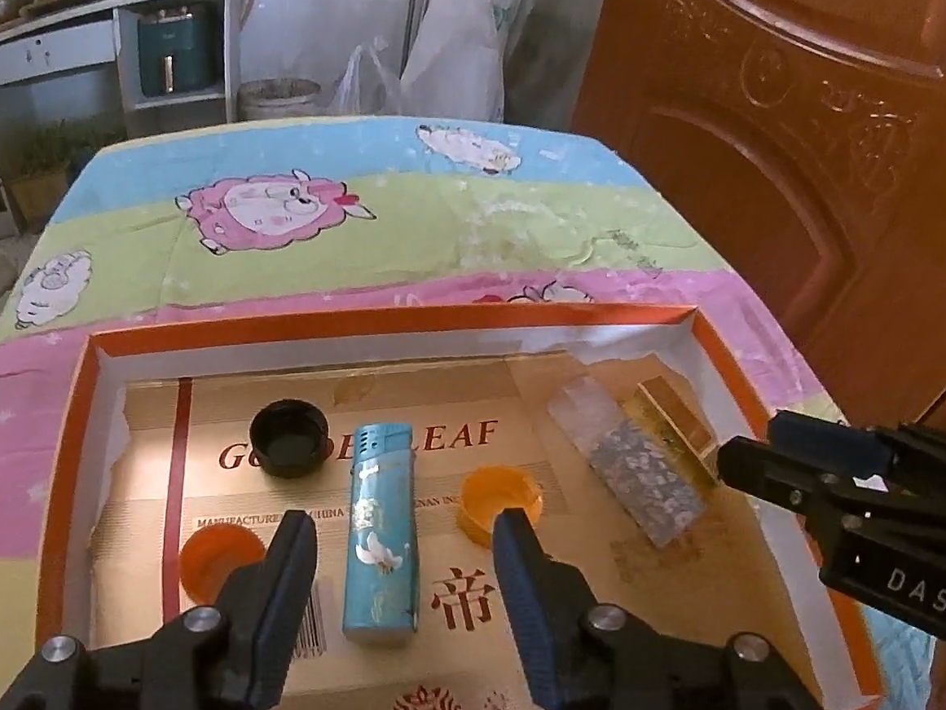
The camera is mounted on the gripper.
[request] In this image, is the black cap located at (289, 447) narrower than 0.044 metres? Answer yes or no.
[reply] yes
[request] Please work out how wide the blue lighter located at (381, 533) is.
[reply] approx. 0.022 metres
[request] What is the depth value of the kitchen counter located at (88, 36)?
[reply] approx. 0.898 metres
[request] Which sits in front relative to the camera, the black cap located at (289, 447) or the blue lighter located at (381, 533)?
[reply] the blue lighter
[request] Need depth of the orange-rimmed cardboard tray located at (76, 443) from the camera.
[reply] approx. 0.155 metres
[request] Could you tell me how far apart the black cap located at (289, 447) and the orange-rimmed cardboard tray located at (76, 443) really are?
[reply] approx. 0.083 metres
